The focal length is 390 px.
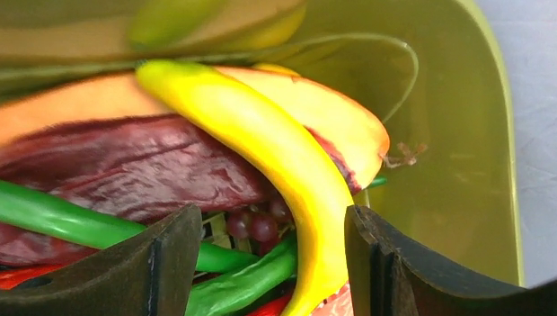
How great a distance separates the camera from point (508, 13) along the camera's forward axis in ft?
0.654

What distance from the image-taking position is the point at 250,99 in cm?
18.2

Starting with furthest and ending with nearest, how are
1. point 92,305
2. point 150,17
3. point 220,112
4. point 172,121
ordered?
point 172,121 > point 220,112 > point 150,17 > point 92,305

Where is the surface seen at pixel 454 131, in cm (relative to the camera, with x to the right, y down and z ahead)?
(10.5, -1.6, 22.9)

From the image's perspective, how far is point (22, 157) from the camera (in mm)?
177

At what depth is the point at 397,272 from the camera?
3.23 inches

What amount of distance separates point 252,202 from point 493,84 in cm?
14.5

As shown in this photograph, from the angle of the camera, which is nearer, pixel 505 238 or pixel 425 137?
pixel 505 238

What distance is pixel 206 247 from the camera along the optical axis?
21.2 centimetres

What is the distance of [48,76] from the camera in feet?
0.582

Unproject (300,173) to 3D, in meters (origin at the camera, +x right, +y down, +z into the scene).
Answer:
(0.011, 0.008, 0.193)

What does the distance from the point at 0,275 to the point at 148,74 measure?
0.116m

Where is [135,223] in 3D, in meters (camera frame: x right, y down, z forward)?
(-0.069, 0.032, 0.189)

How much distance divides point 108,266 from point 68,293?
2.2cm

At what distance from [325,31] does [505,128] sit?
110 mm

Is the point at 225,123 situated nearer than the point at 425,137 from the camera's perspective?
Yes

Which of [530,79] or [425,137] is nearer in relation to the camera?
[530,79]

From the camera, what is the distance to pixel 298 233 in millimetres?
214

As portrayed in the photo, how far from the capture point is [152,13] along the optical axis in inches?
5.42

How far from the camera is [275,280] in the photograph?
8.60 inches

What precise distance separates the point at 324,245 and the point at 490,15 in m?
0.152

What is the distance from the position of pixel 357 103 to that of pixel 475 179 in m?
0.084

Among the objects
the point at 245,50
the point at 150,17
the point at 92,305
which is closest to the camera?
the point at 92,305
